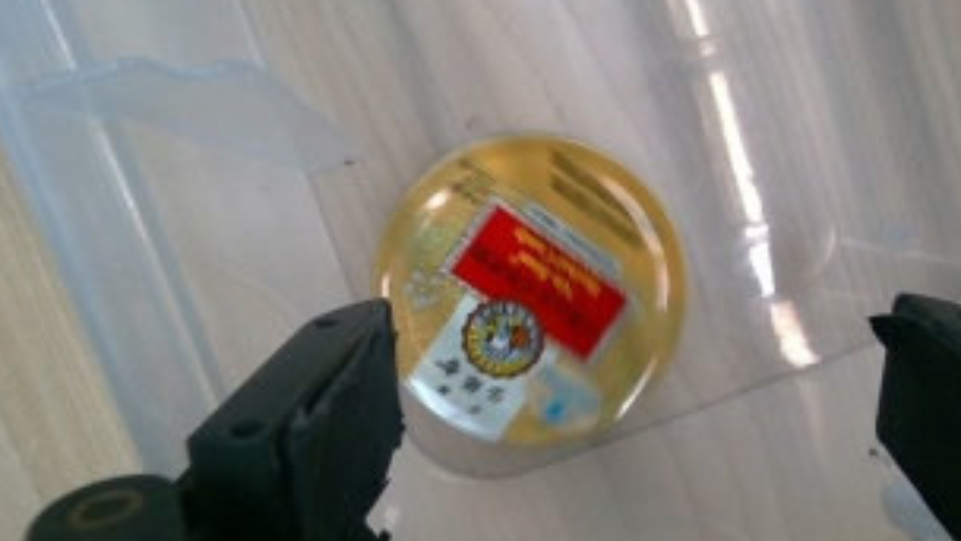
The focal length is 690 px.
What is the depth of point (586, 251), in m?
0.155
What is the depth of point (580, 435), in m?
0.165
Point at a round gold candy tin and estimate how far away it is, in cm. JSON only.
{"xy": [532, 279], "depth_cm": 15.4}
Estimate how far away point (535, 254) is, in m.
0.154
